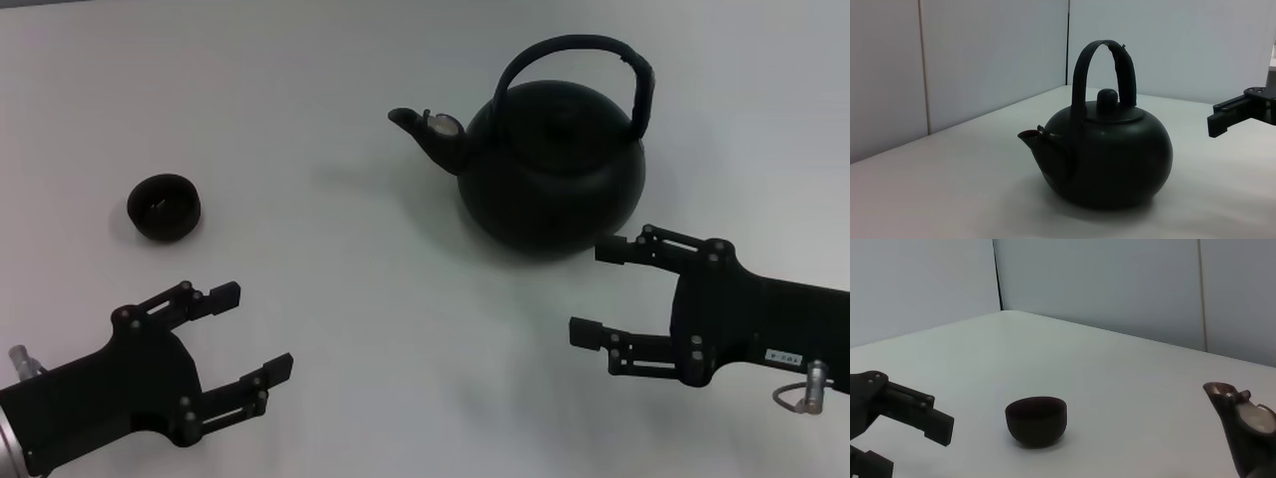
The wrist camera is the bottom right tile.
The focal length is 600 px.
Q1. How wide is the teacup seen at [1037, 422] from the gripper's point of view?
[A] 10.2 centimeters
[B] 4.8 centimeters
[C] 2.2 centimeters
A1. B

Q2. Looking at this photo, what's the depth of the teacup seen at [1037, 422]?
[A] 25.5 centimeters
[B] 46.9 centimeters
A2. B

